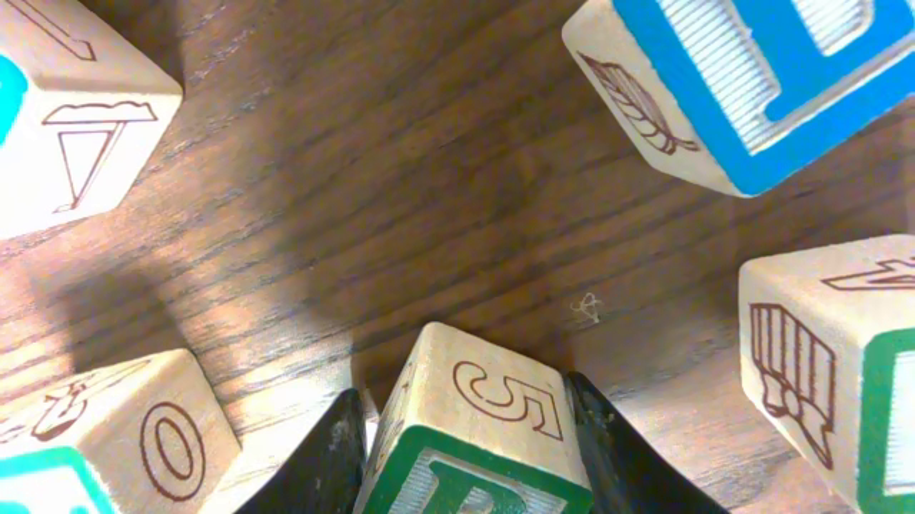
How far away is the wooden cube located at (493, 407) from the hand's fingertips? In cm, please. Around 2.4 cm
